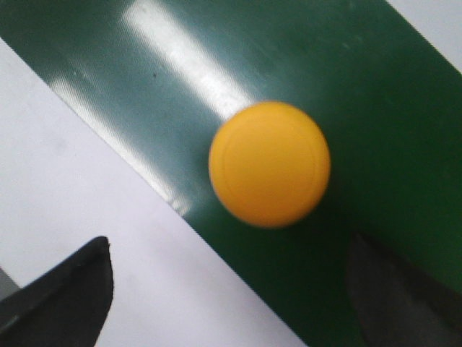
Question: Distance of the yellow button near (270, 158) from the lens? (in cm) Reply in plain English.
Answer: The distance between the lens and the yellow button near (270, 158) is 8.9 cm.

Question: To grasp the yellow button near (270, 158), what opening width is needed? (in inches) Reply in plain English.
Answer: Edge to edge, the yellow button near (270, 158) spans 1.3 in.

